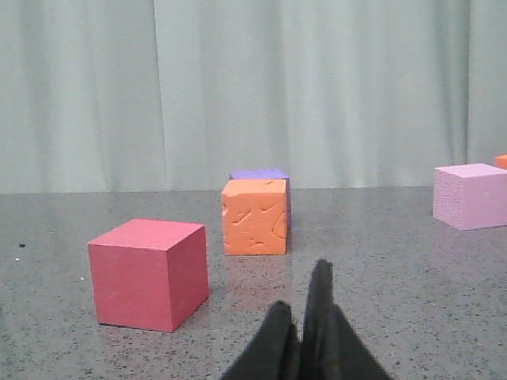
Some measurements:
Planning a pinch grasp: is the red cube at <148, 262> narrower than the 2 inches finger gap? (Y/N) N
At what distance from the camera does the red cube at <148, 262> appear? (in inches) 14.1 inches
